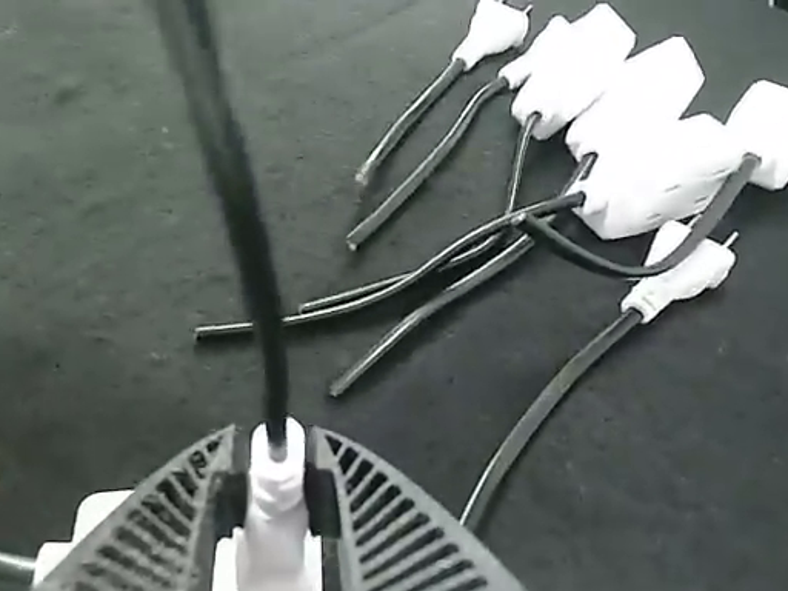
Roughly how long would you say the white socket block @ (657,83) is? Answer in millimeters.
Answer:
53 mm.
Roughly how far is the white socket block @ (657,83) from the plug @ (777,122) in the actual scene? Answer in millimeters.
Answer:
46 mm.
